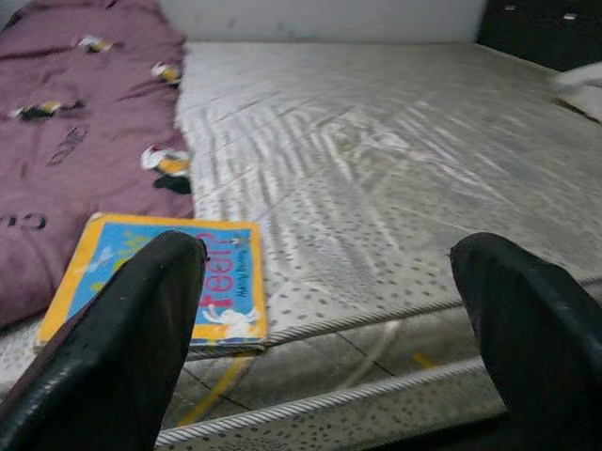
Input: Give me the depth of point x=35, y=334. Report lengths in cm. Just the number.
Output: 32.5
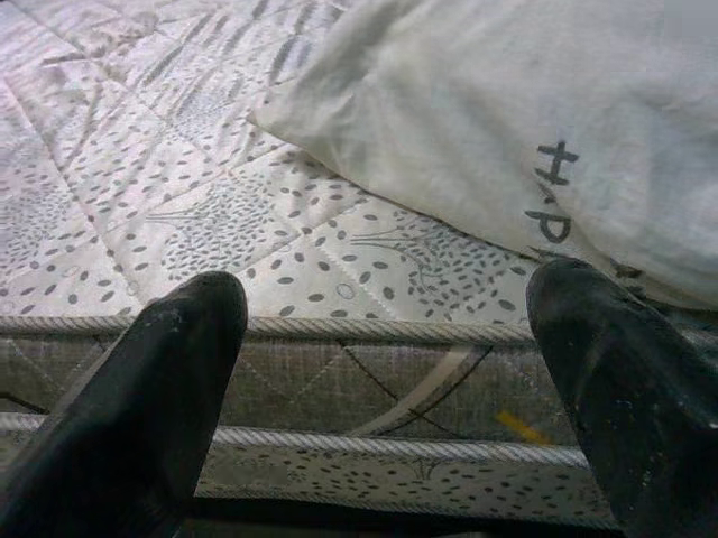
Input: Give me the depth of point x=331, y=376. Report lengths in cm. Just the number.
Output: 23.4
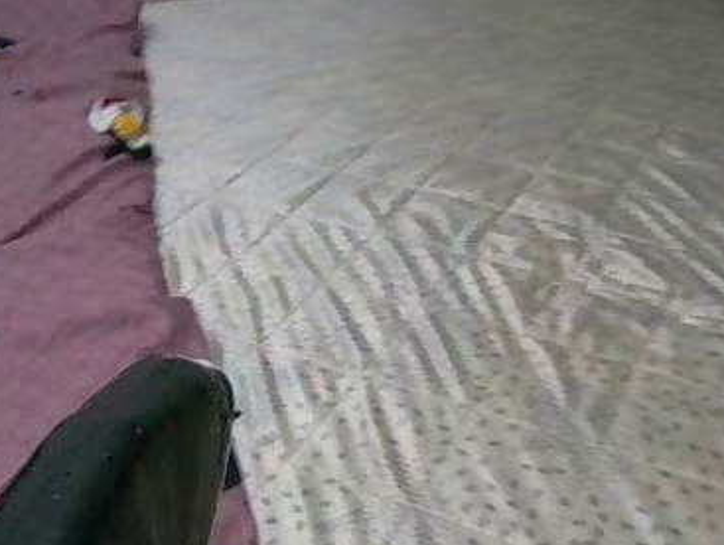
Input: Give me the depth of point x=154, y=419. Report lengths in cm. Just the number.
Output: 8.0
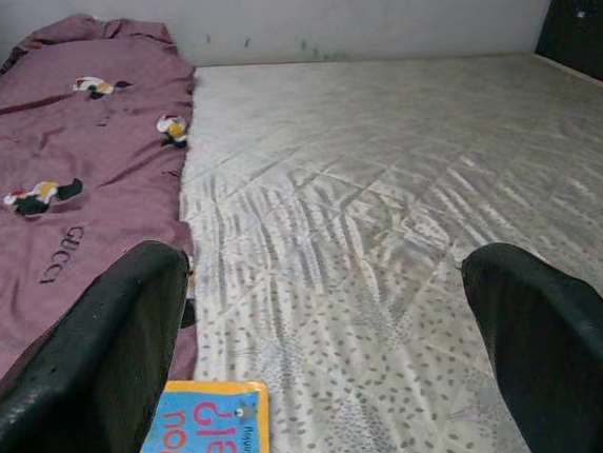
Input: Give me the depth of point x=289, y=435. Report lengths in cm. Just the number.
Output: 40.9
